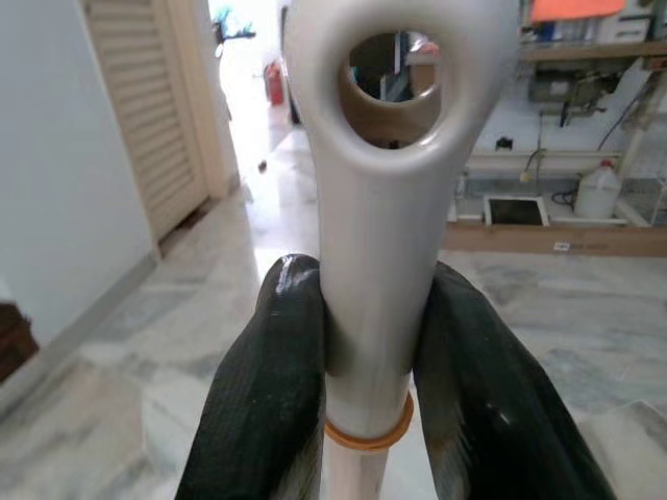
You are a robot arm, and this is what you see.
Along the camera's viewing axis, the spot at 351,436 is 10.3 cm out.
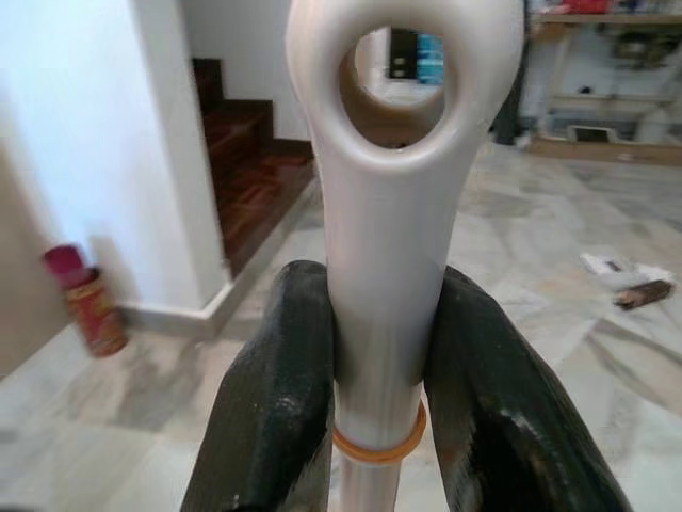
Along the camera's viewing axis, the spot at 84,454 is 88.6 cm out.
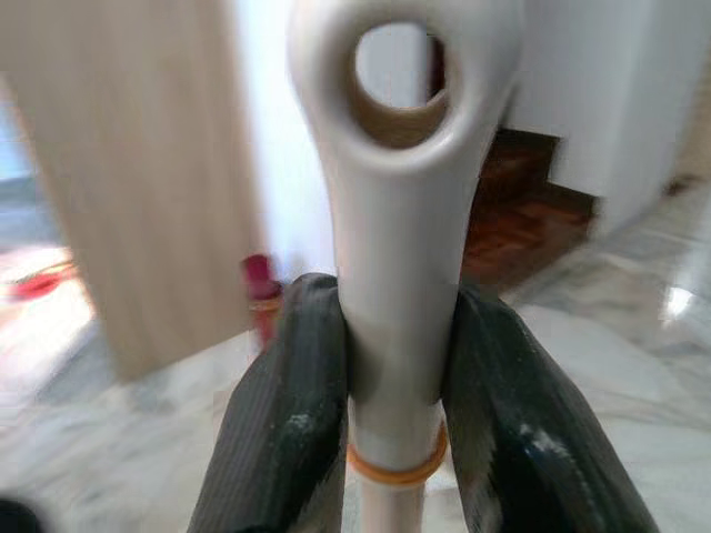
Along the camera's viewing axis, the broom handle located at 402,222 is 6.4 cm out.
